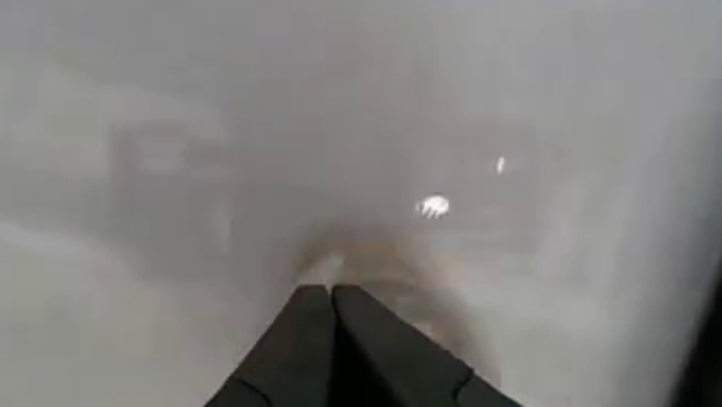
Q: How far does the surface at x=99, y=276 lie from the point of view of this shot (cm)? Roughly is fine.
A: 17
Q: Tell me the distance between the camera and the surface at x=451, y=95. In cm, please. Roughly is fine.
A: 17
Q: Depth estimate for the surface at x=300, y=270, please. In cm, please. Roughly is fine.
A: 18
Q: Depth reading at the surface at x=130, y=160 (cm)? Roughly is fine.
A: 17
Q: Tell me the distance from the viewpoint to the surface at x=670, y=357. In cm, please. Roughly is fine.
A: 19
Q: What distance is there between the surface at x=99, y=276 and the surface at x=300, y=270 (cm)? Roughly is fine.
A: 5
